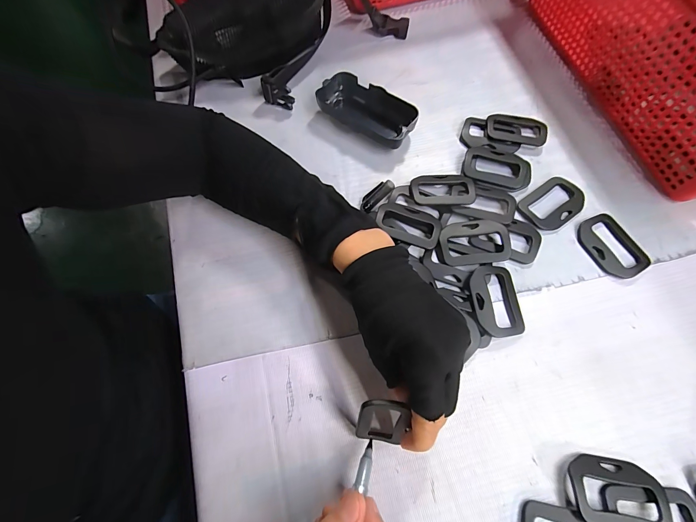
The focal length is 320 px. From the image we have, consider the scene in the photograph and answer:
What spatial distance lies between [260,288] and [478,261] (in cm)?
19.9

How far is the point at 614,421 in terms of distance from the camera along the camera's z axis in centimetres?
24.2

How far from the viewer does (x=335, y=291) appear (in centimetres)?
28.6

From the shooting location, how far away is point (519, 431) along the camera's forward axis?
9.51 inches

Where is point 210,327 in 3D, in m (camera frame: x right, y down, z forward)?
(-0.122, 0.058, 0.278)

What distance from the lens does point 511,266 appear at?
0.936ft

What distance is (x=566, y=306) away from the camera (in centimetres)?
27.4

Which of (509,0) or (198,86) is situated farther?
(509,0)

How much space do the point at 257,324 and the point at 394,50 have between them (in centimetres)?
37.4

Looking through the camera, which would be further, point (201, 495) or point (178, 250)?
point (178, 250)

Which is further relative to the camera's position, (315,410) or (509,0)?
(509,0)

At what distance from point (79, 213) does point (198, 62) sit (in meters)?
1.03

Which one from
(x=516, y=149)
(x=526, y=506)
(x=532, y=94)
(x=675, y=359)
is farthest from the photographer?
(x=532, y=94)

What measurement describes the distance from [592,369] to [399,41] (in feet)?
1.38

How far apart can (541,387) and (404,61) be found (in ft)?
1.26

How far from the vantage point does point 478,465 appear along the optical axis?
234 millimetres

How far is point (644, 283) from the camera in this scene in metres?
0.28

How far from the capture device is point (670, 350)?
0.26 m

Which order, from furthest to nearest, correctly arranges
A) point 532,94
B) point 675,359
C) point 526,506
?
1. point 532,94
2. point 675,359
3. point 526,506

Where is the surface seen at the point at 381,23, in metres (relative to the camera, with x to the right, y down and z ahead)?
(0.043, -0.303, 0.402)

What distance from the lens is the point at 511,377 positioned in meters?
0.26

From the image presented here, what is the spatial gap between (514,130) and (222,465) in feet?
1.36

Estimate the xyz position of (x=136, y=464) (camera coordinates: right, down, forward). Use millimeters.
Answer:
(-195, 188, 291)
